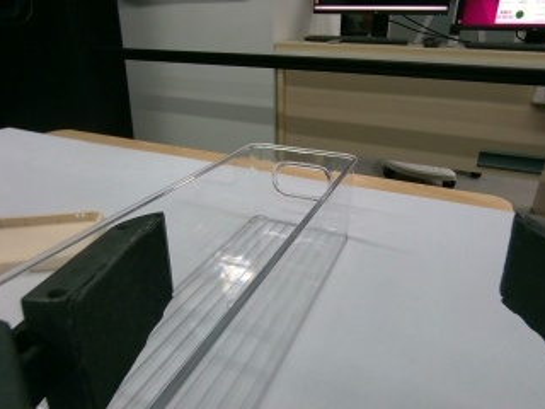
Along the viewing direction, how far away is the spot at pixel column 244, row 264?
0.3 m
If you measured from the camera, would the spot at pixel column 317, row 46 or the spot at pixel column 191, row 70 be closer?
the spot at pixel column 317, row 46
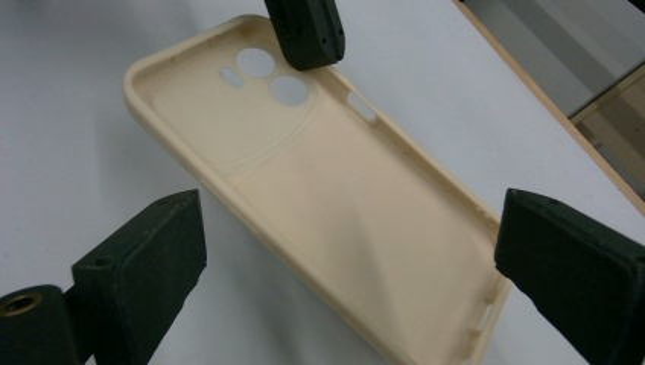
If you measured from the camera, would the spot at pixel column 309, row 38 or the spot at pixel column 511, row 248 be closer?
the spot at pixel column 511, row 248
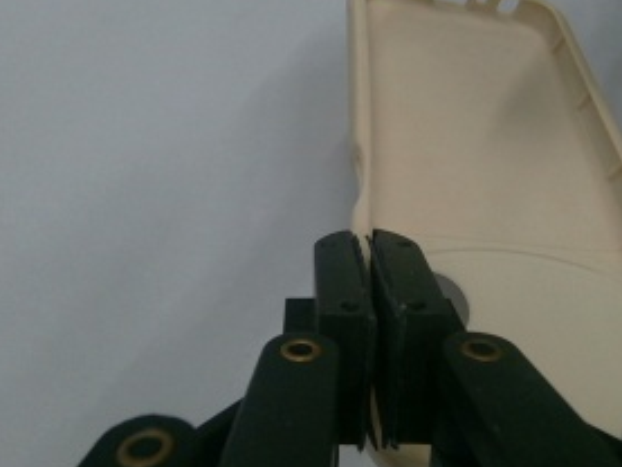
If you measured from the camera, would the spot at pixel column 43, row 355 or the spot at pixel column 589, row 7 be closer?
the spot at pixel column 43, row 355
